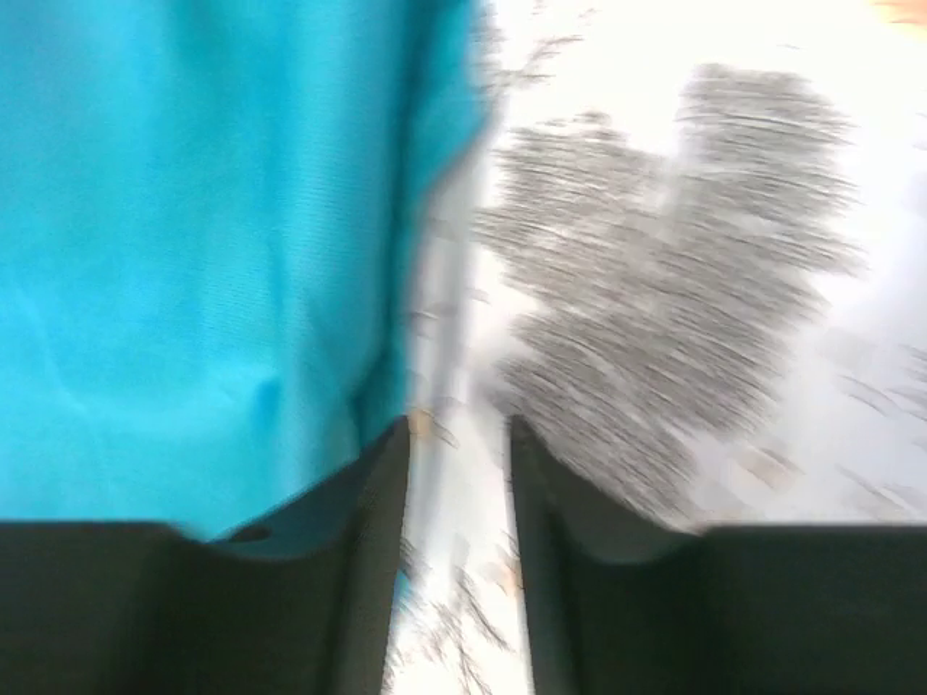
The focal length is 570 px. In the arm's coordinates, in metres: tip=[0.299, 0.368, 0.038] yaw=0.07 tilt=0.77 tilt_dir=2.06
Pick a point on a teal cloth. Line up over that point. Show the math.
Teal cloth: pixel (220, 165)
Where the gripper would land: (487, 404)
Error right in the picture ≈ -0.070 m
Error up in the picture ≈ 0.069 m
Picture right, in the arm's axes = (cos(yaw), sin(yaw)) = (cos(0.07), sin(0.07)) = (0.998, 0.070)
Picture up, in the arm's axes = (-sin(yaw), cos(yaw)) = (-0.070, 0.998)
Move = error right × picture right + error up × picture up = -0.070 × (0.998, 0.070) + 0.069 × (-0.070, 0.998) = (-0.075, 0.064) m
New position = tip + move = (0.299, 0.368) + (-0.075, 0.064) = (0.224, 0.432) m
Distance to move = √((-0.075)² + 0.064²) = 0.099 m
Lined up already (within 0.02 m)? 0.099 ≥ 0.02, so no
